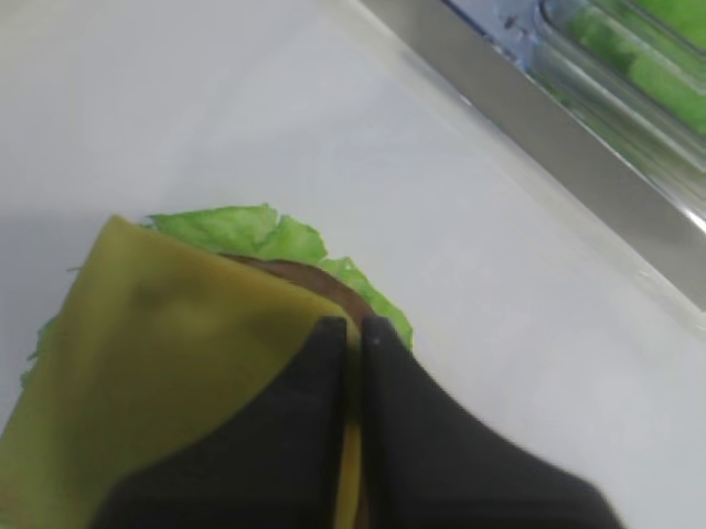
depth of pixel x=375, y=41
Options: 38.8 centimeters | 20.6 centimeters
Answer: 20.6 centimeters
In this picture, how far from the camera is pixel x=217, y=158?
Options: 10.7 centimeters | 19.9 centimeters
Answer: 19.9 centimeters
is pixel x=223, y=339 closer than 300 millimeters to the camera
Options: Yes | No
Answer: Yes
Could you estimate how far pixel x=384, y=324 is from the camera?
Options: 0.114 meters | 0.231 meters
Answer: 0.114 meters
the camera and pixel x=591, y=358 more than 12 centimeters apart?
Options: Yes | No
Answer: Yes
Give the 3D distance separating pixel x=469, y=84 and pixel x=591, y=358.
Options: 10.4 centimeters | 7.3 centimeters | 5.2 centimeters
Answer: 10.4 centimeters
